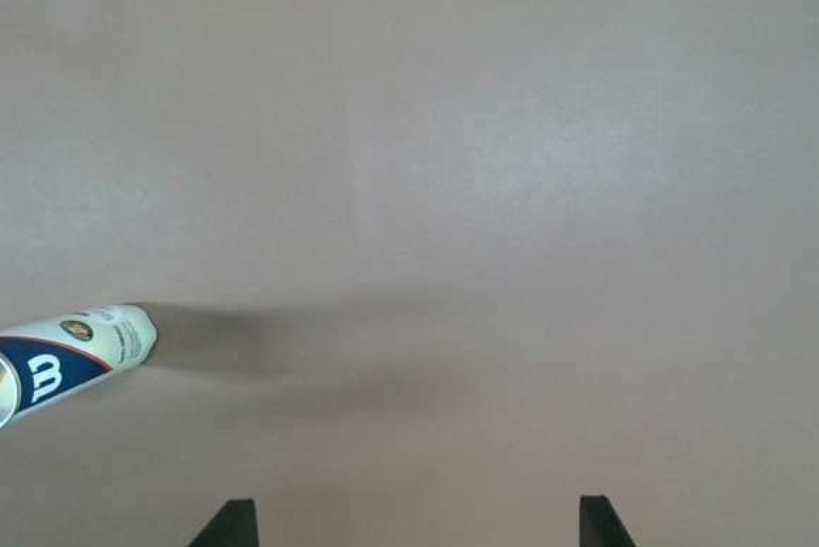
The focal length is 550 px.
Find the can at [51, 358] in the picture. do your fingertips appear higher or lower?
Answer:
lower
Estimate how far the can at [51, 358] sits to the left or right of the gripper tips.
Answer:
left 326 millimetres
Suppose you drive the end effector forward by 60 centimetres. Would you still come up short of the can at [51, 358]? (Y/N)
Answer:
N
